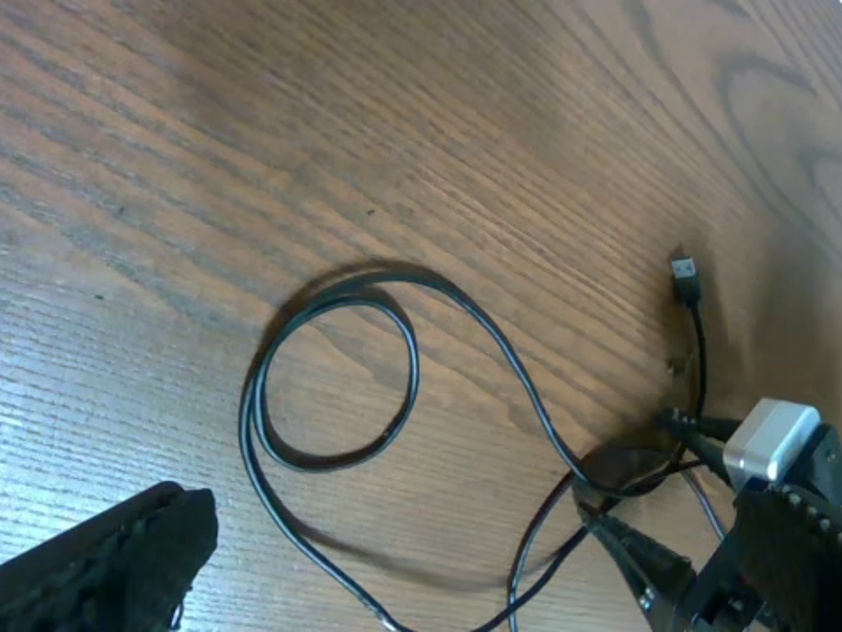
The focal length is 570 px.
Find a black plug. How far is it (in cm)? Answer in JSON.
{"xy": [688, 281], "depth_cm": 35.2}
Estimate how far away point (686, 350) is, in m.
0.370
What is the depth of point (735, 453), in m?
0.235
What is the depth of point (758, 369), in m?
0.412
